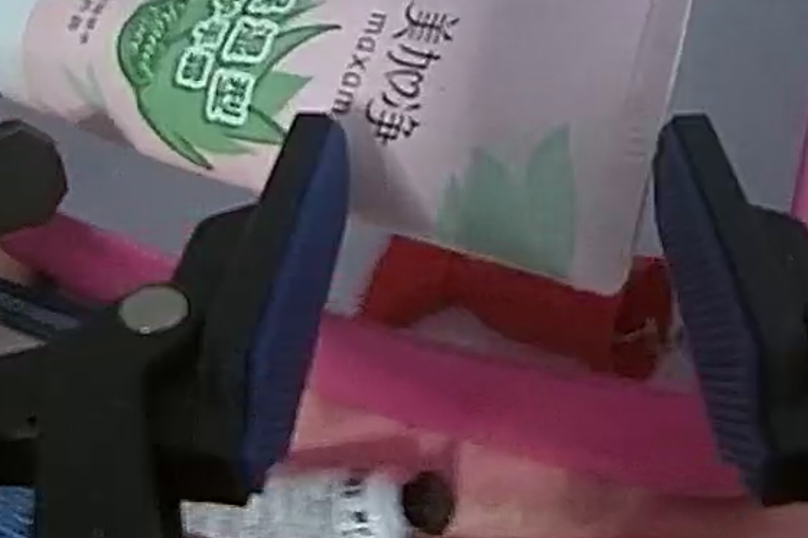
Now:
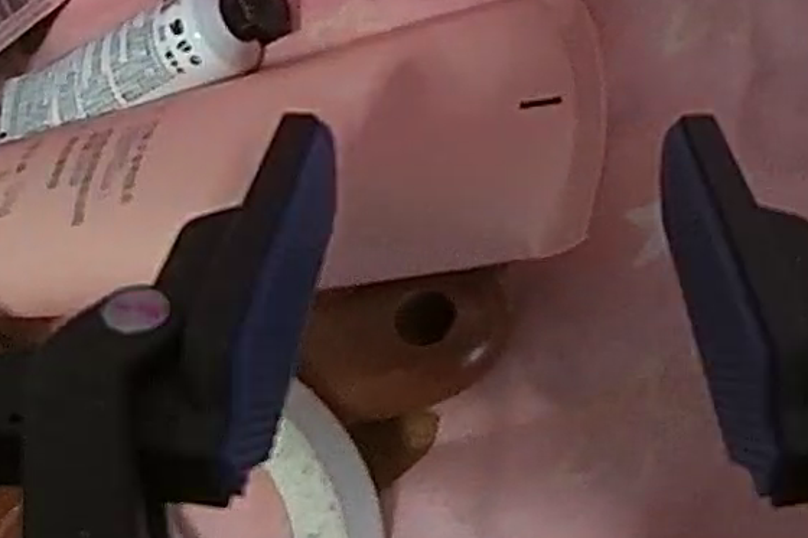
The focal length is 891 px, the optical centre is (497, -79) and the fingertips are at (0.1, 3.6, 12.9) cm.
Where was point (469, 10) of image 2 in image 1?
out of view
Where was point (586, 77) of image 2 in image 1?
out of view
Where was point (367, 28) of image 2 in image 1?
[517, 532]
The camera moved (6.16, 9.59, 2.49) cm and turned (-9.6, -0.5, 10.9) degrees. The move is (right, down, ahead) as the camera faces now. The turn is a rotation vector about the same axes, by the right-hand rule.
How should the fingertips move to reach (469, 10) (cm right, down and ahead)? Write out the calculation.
Match in image 1: out of view, so can't triangulate
Depth ≈ 17.1 cm
Right of the camera = (x - centre x) × depth / focal length = (469 - 497) × 17.1 / 891 = -0.5 cm
Down from the camera = (y - centre y) × depth / focal length = (10 - (-79)) × 17.1 / 891 = 1.7 cm
Offset = (right, down, depth) - fingertips = (-0.5, 1.7, 17.1) - (0.1, 3.6, 12.9) = (-0.6, -1.9, 4.2) cm
Between the fingers? no
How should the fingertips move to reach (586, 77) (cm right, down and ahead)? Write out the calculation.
Match in image 1: out of view, so can't triangulate
Depth ≈ 15.3 cm
Right of the camera = (x - centre x) × depth / focal length = (586 - 497) × 15.3 / 891 = 1.5 cm
Down from the camera = (y - centre y) × depth / focal length = (77 - (-79)) × 15.3 / 891 = 2.7 cm
Offset = (right, down, depth) - fingertips = (1.5, 2.7, 15.3) - (0.1, 3.6, 12.9) = (1.4, -0.9, 2.4) cm
Between the fingers? no
